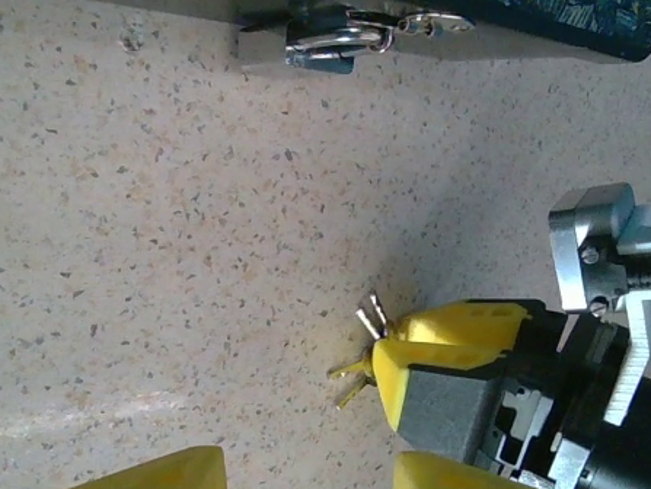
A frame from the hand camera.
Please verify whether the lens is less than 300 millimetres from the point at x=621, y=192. Yes
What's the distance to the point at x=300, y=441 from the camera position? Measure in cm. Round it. 26 centimetres from the camera.
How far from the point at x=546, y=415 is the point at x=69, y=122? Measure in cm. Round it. Straight line: 19 centimetres.
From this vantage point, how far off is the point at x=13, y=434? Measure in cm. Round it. Roughly 17 centimetres from the viewpoint.
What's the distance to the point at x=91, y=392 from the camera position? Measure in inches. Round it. Around 7 inches.
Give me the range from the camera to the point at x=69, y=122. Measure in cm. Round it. Its depth is about 17 centimetres.
